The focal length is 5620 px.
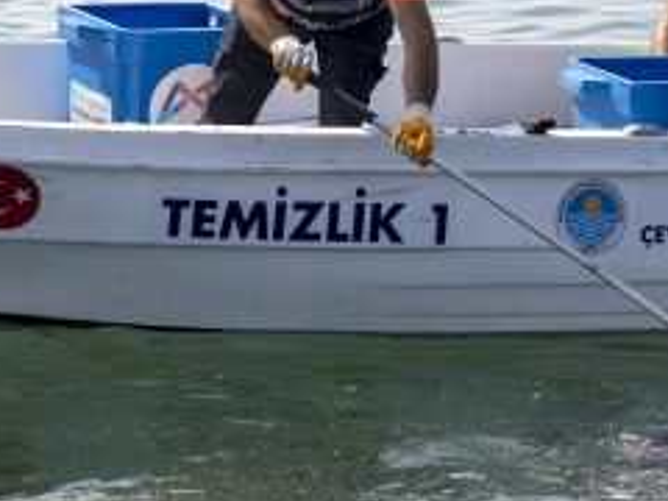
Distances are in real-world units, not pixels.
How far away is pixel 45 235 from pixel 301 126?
156 cm

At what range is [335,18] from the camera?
61.8 ft

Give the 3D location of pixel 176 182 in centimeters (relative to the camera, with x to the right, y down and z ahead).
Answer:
(-51, -22, 1819)

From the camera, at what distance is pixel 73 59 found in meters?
20.8

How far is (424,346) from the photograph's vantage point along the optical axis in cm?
1936

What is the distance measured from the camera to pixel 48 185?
1815 cm

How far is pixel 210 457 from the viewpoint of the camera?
1711 cm

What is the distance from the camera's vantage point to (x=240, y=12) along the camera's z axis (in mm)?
18622

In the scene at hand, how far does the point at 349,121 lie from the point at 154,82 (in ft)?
3.68

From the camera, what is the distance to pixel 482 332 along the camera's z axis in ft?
64.2

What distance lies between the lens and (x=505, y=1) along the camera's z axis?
3126 centimetres

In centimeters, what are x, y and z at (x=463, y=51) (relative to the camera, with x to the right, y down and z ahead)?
(50, -77, 2177)

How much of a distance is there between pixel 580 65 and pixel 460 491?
3.76m

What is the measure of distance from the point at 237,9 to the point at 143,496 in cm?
280

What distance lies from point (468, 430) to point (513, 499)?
1421mm

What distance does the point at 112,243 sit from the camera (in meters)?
18.5

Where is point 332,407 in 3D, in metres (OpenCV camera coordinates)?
(0.00, 0.51, 18.14)

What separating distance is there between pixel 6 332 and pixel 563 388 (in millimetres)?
1961
